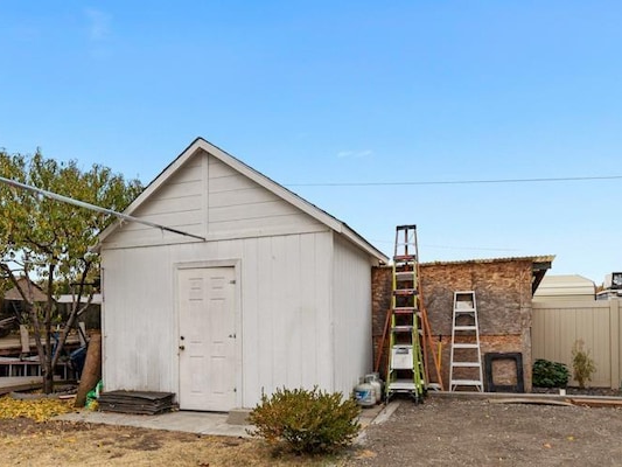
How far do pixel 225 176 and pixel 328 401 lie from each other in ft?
12.9

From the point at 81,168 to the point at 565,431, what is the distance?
30.7ft

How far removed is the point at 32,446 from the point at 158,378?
215 cm

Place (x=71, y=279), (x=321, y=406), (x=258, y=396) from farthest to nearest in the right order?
(x=71, y=279) → (x=258, y=396) → (x=321, y=406)

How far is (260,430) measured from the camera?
17.0 ft

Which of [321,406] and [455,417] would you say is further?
[455,417]

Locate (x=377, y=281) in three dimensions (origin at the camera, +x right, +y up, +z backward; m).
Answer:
(1.28, -0.92, -9.25)

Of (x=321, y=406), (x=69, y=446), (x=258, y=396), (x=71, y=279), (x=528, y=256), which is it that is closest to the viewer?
(x=321, y=406)

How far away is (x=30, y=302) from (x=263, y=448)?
6576mm

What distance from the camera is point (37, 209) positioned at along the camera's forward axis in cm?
879

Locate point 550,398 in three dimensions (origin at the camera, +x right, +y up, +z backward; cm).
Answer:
(378, -261, -753)

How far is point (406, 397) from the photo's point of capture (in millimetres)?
8044

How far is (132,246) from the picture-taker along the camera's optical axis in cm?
824

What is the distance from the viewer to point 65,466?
16.7 feet

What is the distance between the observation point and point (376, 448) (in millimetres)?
5273

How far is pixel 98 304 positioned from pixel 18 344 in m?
1.83

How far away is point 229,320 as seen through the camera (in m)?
7.36

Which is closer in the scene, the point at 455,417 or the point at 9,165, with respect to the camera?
the point at 455,417

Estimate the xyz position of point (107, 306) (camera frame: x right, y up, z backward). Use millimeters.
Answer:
(-3440, -1238, -8403)

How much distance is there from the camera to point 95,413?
25.1ft

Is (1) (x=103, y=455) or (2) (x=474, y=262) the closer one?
(1) (x=103, y=455)

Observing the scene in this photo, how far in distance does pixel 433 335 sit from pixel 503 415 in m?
2.28

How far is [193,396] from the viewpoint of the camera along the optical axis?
7532 millimetres
